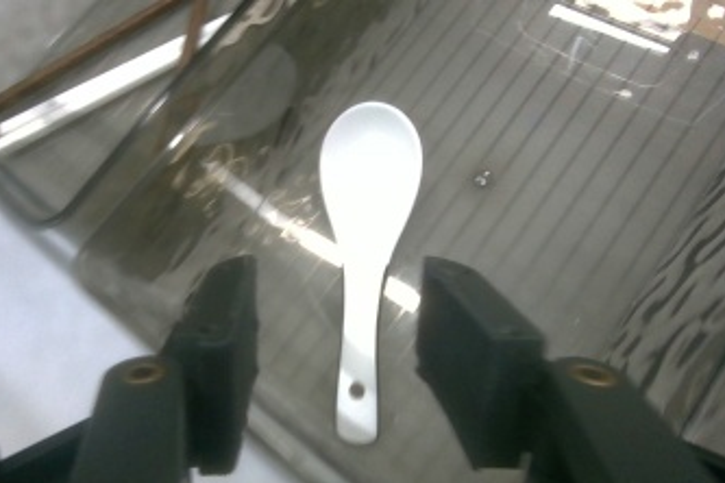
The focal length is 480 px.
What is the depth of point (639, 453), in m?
0.05
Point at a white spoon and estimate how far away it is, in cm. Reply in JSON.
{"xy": [364, 233], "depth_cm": 19.2}
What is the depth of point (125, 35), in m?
0.26
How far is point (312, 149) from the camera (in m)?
0.22
